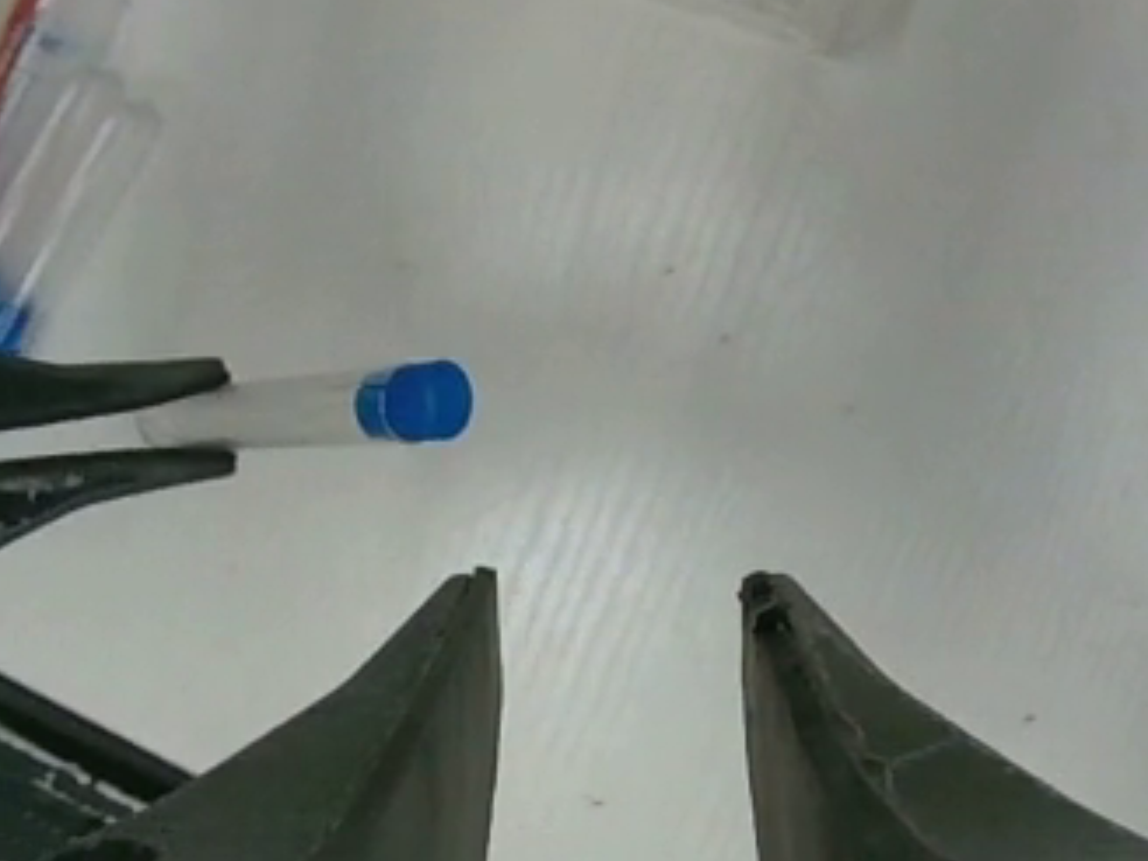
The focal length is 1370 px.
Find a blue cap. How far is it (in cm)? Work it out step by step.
Pixel: (414, 404)
Edge pixels: (355, 402), (470, 402)
Size in the image = 470 - 355 = 115 px
Physical size ≈ 1.8 cm
Depth = focal length × physical size / size in the image = 1370 × 1.8 / 115 = 21.4 cm
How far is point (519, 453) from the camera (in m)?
0.334
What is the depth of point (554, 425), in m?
0.331
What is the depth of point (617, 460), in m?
0.326
